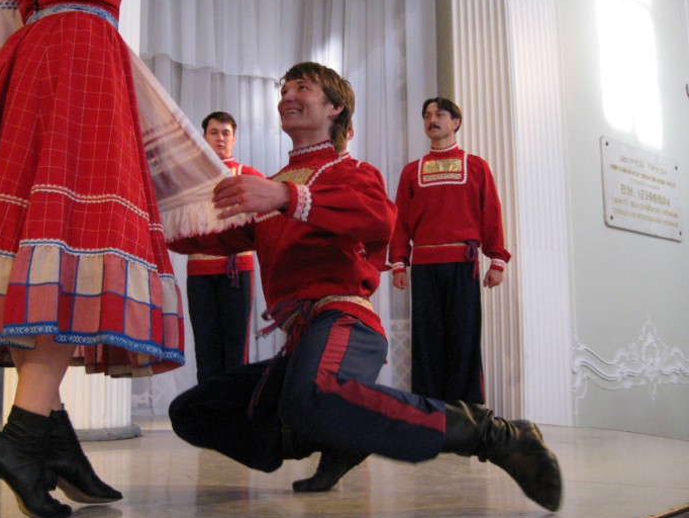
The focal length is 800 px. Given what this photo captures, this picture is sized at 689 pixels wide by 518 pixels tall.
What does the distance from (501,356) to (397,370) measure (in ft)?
2.83

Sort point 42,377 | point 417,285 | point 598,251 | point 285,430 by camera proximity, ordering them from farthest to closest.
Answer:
point 598,251 → point 417,285 → point 285,430 → point 42,377

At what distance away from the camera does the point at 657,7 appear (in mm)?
5315

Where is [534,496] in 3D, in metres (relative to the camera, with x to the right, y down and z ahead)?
(0.37, 0.46, 1.55)

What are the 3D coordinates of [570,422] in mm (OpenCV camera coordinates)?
(1110, 802, 3939)

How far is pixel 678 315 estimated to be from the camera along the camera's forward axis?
16.5 feet

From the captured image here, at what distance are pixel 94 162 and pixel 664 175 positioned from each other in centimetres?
436

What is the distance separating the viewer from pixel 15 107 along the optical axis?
1.46 meters

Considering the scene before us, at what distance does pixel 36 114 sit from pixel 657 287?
4204 millimetres

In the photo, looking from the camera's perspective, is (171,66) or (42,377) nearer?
(42,377)

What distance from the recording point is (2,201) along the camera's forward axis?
1404mm

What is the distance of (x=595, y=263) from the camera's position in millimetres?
4342

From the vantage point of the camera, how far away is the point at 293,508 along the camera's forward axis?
1.60 m

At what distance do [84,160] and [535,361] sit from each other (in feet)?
9.23

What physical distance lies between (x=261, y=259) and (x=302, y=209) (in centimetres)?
32

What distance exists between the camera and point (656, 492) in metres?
1.83

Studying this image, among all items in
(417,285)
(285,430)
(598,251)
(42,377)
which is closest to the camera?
(42,377)

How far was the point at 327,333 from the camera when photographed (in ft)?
5.19

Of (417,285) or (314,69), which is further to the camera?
(417,285)

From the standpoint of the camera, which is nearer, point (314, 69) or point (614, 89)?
point (314, 69)

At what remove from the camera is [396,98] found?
15.1 ft

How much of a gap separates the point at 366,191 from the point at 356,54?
3.24m

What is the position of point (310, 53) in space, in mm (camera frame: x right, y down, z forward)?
(-209, -1268, 4895)
